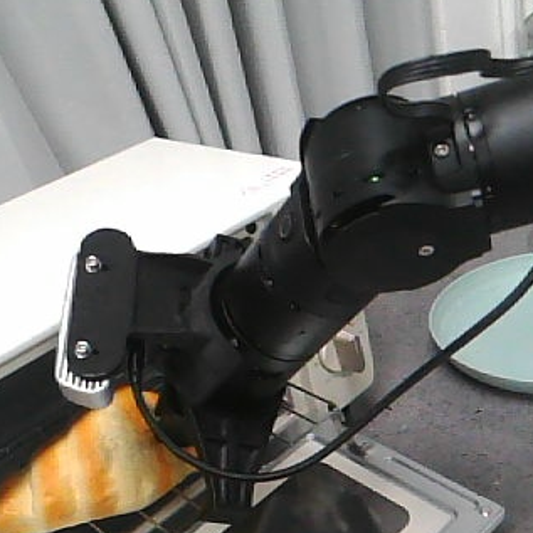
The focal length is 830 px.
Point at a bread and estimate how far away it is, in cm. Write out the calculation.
Location: (106, 469)
Edges: (47, 445), (101, 516)
Size in the image = sqrt((101 - 47)^2 + (516 - 445)^2) = 89 px
Physical size ≈ 4.8 cm
Distance from the camera = focal length * physical size / size in the image = 830 * 4.8 / 89 = 44.8 cm
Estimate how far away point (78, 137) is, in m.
0.752
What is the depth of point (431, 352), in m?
0.686
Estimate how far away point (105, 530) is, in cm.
51.2
